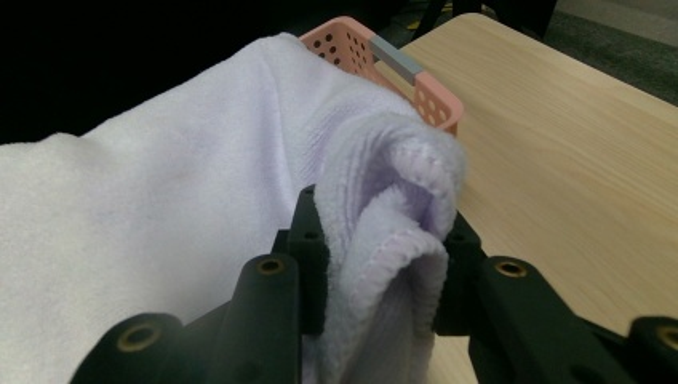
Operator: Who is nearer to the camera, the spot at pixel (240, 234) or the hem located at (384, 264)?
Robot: The hem located at (384, 264) is closer.
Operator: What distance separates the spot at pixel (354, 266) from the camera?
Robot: Depth: 7.1 cm.
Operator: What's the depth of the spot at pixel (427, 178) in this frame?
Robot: Roughly 7.5 cm.
